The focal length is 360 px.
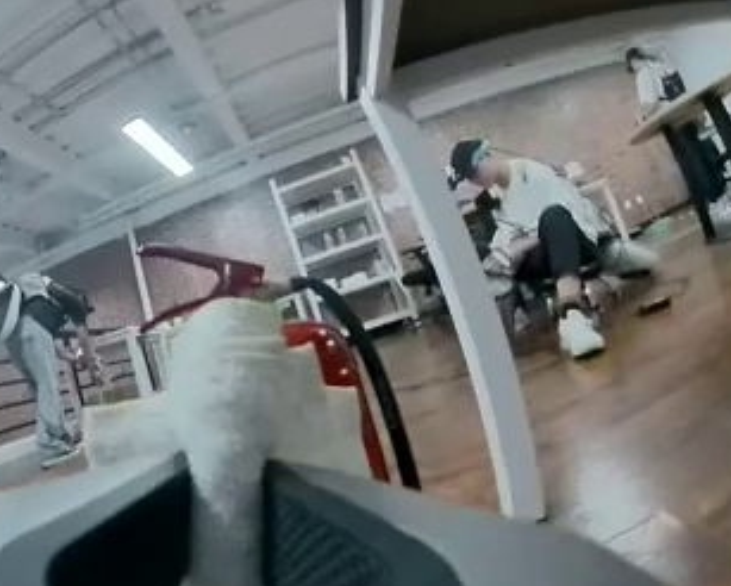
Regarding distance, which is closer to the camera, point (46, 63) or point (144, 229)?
point (46, 63)

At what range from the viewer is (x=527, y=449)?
0.531 metres

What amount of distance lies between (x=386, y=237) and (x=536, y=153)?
8.550 feet

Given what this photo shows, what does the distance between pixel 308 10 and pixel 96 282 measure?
4.347 meters

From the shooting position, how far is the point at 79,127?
265.2 cm

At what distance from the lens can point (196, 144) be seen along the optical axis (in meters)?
4.015

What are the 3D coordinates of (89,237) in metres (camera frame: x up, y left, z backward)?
(0.802, 3.884, -4.070)

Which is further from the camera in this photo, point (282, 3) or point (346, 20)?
point (282, 3)

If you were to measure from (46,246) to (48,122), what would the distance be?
2.628 m

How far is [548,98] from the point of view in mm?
4882

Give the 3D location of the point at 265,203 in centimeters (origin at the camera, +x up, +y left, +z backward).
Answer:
(116.1, 124.4, -443.8)

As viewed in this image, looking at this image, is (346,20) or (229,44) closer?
(346,20)

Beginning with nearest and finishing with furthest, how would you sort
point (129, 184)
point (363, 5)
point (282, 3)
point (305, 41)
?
point (363, 5) < point (282, 3) < point (305, 41) < point (129, 184)

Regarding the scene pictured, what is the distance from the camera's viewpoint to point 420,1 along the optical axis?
0.422 meters

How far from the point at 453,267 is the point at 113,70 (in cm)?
342.6

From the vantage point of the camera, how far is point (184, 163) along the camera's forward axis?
3.340 metres

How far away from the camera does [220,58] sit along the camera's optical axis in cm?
285.8

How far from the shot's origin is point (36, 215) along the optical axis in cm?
347.1

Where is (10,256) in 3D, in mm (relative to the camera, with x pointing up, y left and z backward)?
(540, 5439, -3783)

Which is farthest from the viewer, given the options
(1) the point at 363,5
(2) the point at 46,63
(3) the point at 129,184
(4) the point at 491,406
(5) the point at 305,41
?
(3) the point at 129,184

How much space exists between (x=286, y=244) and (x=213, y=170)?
1.348 metres

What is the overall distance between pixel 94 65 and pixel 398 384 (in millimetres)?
3354

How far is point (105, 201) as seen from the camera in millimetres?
3839
